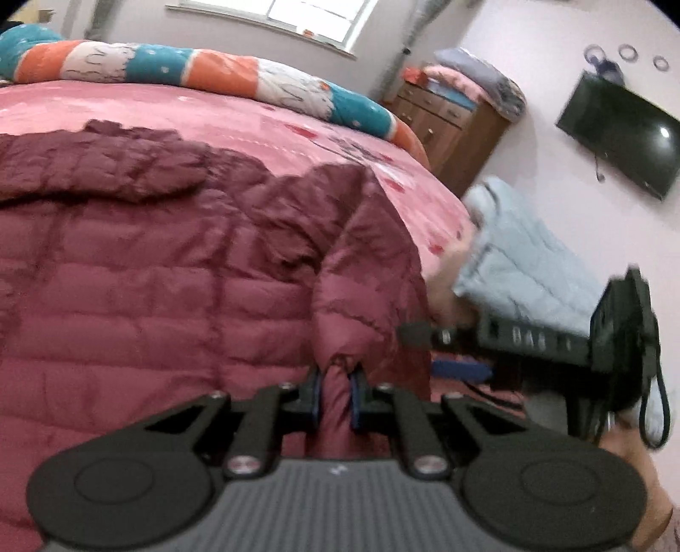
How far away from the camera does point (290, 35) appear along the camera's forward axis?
5.174 feet

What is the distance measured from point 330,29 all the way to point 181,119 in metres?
2.04

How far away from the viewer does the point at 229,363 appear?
7.30 inches

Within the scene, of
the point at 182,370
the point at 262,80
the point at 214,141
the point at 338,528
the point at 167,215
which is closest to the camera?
the point at 338,528

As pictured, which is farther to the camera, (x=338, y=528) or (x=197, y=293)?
(x=197, y=293)

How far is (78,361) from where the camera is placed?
137 millimetres

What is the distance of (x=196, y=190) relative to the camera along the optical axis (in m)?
0.29

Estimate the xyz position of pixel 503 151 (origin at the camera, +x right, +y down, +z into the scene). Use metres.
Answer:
(0.941, -0.833, 1.469)

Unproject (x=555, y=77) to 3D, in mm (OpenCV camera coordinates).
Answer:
(1193, -1209, 1089)

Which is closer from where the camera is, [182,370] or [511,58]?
[182,370]

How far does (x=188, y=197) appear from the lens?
0.923 feet

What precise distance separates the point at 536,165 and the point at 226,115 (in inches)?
58.46

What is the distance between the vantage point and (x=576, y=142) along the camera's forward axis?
1.06 meters

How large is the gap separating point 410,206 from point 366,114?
58.4 cm

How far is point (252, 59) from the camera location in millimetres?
830

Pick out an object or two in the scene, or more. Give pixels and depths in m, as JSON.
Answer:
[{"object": "bed", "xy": [213, 111], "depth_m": 0.573}, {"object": "jacket", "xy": [170, 297], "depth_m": 0.198}]

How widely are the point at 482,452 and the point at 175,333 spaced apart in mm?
181

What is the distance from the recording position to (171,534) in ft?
0.12
